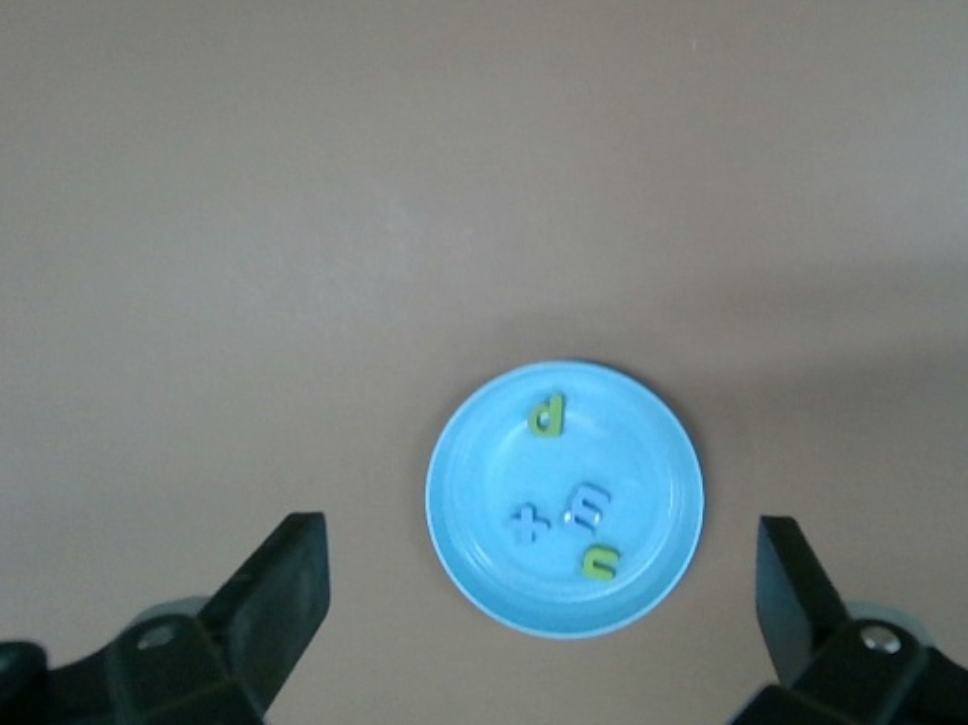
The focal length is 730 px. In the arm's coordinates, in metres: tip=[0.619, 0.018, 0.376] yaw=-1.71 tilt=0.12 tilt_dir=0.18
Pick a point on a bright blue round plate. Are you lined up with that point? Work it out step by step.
Bright blue round plate: at (567, 498)
Where the gripper would land: (594, 379)
Gap right in the picture ≈ -0.022 m
Gap up in the picture ≈ -0.090 m
Picture right, in the arm's axes = (cos(yaw), sin(yaw)) = (cos(-1.71), sin(-1.71)) = (-0.139, -0.990)
Picture up, in the arm's axes = (-sin(yaw), cos(yaw)) = (0.990, -0.139)
Move = gap right × picture right + gap up × picture up = -0.022 × (-0.139, -0.990) + (-0.090) × (0.990, -0.139) = (-0.086, 0.034) m
New position = tip + move = (0.619, 0.018) + (-0.086, 0.034) = (0.533, 0.052) m
Length of the move = √((-0.086)² + 0.034²) = 0.092 m
Lined up (within 0.02 m)? 0.092 ≥ 0.02, so no
